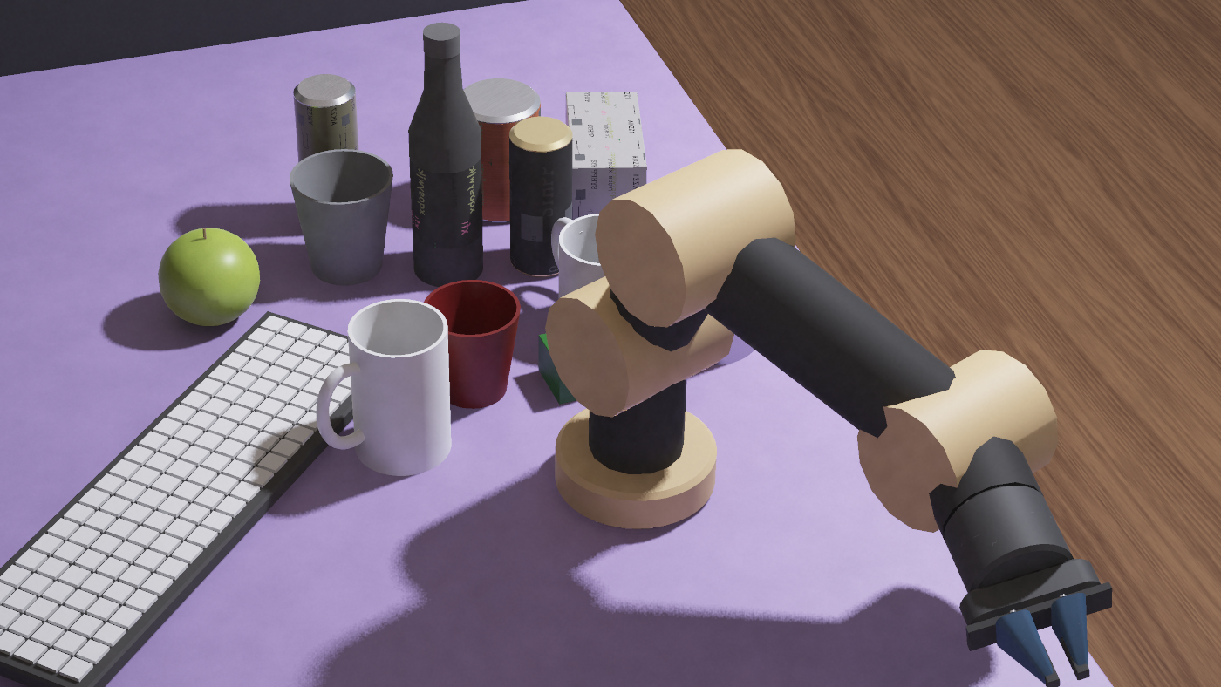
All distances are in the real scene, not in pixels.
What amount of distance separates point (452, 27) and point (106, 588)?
21.07 inches

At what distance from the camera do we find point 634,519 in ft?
5.53

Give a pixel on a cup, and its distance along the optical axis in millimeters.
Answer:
(478, 339), 1756 millimeters

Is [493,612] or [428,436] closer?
[493,612]

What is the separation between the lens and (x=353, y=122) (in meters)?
1.96

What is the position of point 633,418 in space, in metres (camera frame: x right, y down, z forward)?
(0.017, 0.054, 1.662)

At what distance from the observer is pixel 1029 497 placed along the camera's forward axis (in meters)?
1.49

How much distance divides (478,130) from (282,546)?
407mm

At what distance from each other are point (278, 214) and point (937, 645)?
75.3 centimetres

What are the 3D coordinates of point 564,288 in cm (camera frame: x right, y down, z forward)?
(-3.7, -4.5, 186.0)

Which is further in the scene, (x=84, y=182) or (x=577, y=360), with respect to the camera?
(x=84, y=182)

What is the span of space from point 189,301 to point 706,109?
1.73 meters

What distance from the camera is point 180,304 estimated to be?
6.086ft

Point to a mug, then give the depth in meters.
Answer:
(394, 388), 1.691 meters

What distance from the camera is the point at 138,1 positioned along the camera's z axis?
7.286ft

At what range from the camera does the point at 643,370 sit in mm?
1608

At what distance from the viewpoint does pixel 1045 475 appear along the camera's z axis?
2.79 meters

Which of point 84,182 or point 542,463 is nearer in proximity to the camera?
point 542,463

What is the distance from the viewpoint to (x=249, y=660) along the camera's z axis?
1579mm
